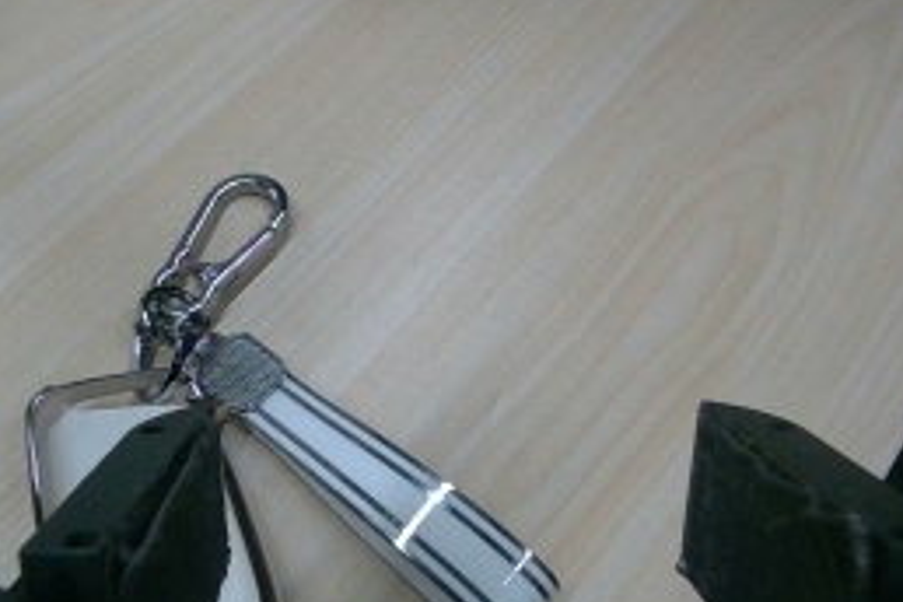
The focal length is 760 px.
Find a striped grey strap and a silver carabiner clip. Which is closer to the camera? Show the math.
Striped grey strap: at (484, 579), depth: about 14.3 cm
Silver carabiner clip: at (194, 285), depth: about 18.5 cm
Depths: 14.3 < 18.5
Closer: striped grey strap
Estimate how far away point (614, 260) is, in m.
0.192
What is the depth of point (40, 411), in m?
0.166
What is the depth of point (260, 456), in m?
0.169
